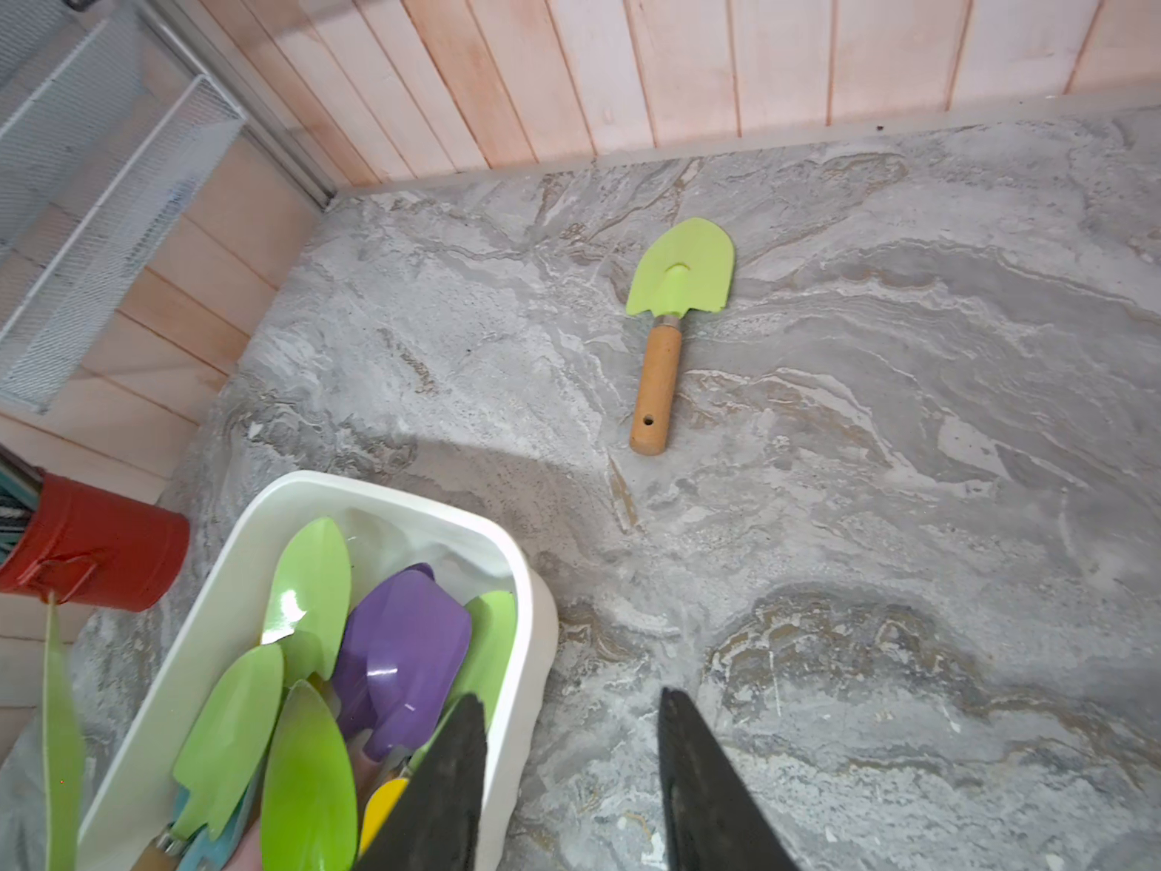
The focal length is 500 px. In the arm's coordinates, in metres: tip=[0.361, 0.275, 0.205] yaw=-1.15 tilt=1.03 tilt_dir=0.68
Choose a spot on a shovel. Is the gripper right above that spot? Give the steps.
Shovel: pixel (687, 263)
Going straight down, the gripper lands at: (732, 734)
Offset right in the picture ≈ 0.012 m, after correcting for the viewing angle (in raw pixels, the point is left of the landing spot)
Offset up in the picture ≈ 0.274 m
Picture right, in the arm's axes = (cos(yaw), sin(yaw)) = (cos(-1.15), sin(-1.15)) = (0.408, -0.913)
Picture up, in the arm's axes = (-sin(yaw), cos(yaw)) = (0.913, 0.408)
Move = offset right × picture right + offset up × picture up = 0.012 × (0.408, -0.913) + 0.274 × (0.913, 0.408) = (0.255, 0.101) m
Target = tip + move = (0.361, 0.275) + (0.255, 0.101) = (0.616, 0.376) m
Distance to move = √(0.255² + 0.101²) = 0.274 m
Lined up (within 0.02 m)? 0.274 ≥ 0.02, so no
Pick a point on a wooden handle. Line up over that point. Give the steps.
Wooden handle: pixel (661, 349)
Going straight down, the gripper lands at: (732, 734)
Offset right in the picture ≈ -0.010 m
Offset up in the picture ≈ 0.201 m
Picture right, in the arm's axes = (cos(yaw), sin(yaw)) = (cos(-1.15), sin(-1.15)) = (0.408, -0.913)
Picture up, in the arm's axes = (-sin(yaw), cos(yaw)) = (0.913, 0.408)
Move = offset right × picture right + offset up × picture up = -0.010 × (0.408, -0.913) + 0.201 × (0.913, 0.408) = (0.179, 0.091) m
Target = tip + move = (0.361, 0.275) + (0.179, 0.091) = (0.540, 0.366) m
Distance to move = √(0.179² + 0.091²) = 0.201 m
Already lined up (within 0.02 m)? 0.201 ≥ 0.02, so no
